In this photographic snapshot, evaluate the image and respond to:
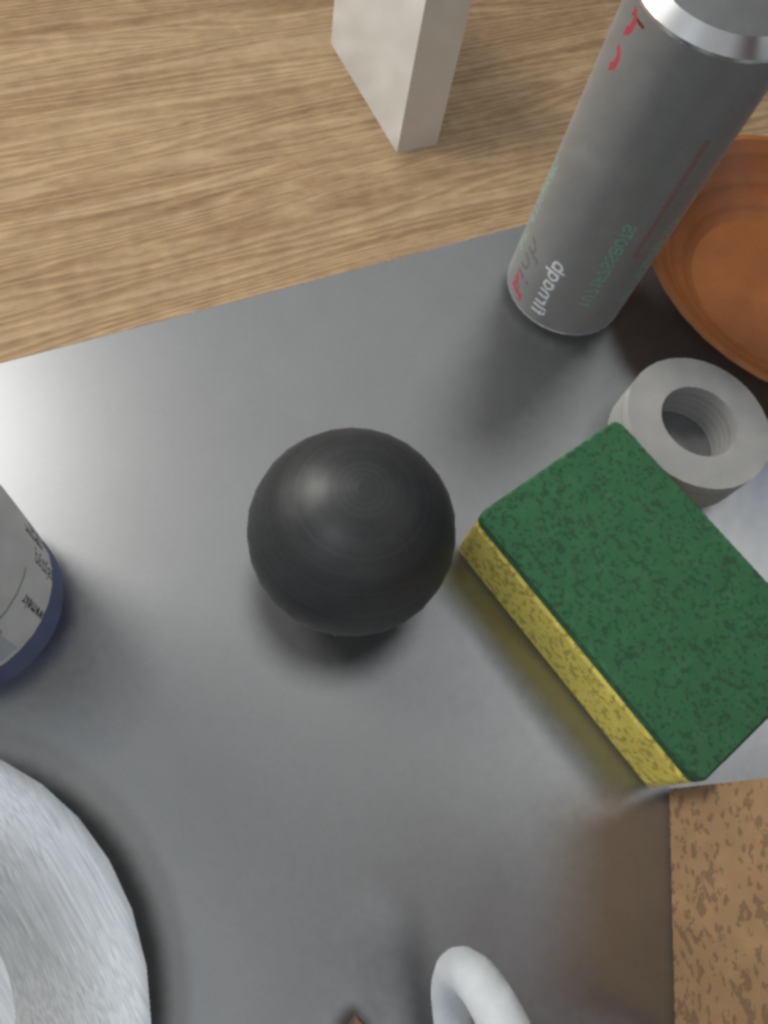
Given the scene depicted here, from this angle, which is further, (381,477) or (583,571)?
(583,571)

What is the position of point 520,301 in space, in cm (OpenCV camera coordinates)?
(5.9, -9.1, 31.9)

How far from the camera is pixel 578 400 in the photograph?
0.31 metres

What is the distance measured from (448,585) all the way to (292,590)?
3.00 inches

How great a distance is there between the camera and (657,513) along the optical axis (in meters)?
0.26

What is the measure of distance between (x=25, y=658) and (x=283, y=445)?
0.379ft

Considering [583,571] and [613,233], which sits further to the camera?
[613,233]

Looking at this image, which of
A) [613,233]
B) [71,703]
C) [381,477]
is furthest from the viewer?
[613,233]

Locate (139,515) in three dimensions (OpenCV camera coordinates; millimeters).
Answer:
(-88, 1, 264)

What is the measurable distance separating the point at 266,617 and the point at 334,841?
0.248ft

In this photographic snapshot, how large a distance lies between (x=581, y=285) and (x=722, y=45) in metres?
0.10

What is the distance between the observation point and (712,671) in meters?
0.24

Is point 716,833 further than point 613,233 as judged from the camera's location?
No

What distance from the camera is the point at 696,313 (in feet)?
1.07

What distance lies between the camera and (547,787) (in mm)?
247

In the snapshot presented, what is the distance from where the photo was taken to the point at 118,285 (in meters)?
1.39

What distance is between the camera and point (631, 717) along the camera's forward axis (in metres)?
0.23

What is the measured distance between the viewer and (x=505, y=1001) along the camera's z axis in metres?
0.14

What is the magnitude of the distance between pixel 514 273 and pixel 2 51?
1787 mm

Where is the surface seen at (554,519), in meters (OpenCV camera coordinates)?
(0.058, 0.003, 0.249)

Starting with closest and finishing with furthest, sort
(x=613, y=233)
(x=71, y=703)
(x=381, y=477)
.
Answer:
(x=381, y=477) → (x=71, y=703) → (x=613, y=233)

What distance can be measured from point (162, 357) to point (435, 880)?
21.4cm

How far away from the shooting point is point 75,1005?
196 mm
